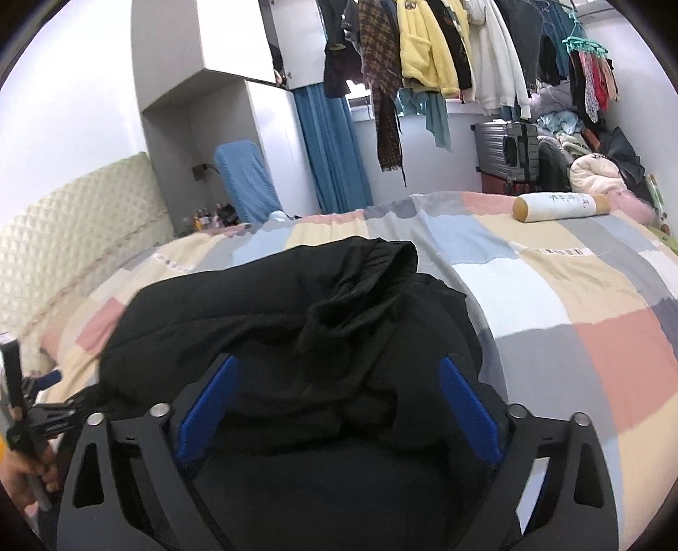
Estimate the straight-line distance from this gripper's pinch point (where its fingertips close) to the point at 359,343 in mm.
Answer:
43

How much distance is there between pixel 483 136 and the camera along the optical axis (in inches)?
58.79

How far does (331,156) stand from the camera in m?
1.867

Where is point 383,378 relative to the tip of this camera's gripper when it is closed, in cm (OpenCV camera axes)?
(2.9, 2.4, 2.5)

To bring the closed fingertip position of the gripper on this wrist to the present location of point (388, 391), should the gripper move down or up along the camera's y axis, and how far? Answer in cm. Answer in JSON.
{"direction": "down", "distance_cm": 3.3}

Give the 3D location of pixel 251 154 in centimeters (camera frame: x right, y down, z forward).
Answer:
(-41.7, -62.4, 111.4)

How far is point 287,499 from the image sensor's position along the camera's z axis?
0.145 m

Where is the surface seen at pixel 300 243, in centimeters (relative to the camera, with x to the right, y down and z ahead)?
(-9.1, -9.8, 65.6)

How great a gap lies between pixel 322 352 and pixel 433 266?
34.7cm

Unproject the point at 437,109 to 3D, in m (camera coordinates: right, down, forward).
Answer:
(0.606, -1.030, 1.214)

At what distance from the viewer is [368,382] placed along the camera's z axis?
0.516ft

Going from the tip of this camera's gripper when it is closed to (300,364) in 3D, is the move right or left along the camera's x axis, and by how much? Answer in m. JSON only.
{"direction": "left", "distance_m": 0.026}

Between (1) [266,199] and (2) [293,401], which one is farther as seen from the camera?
(1) [266,199]

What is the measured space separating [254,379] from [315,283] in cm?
8.4

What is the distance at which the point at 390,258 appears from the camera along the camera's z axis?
0.177 metres

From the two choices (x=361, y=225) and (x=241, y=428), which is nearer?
(x=241, y=428)

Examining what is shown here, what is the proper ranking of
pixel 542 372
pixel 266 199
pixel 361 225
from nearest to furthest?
pixel 542 372 < pixel 361 225 < pixel 266 199

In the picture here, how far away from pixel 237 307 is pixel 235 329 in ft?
0.064

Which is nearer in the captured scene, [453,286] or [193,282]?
[193,282]

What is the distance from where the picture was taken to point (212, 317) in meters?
0.189

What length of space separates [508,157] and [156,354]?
1.858 meters

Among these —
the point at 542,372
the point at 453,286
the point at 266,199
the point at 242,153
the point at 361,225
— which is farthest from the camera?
the point at 266,199

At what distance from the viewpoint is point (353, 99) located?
166.9 cm

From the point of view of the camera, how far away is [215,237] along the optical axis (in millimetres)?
887

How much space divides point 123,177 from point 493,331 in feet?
4.373

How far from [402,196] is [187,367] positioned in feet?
7.162

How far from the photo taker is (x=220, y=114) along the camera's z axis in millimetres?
1123
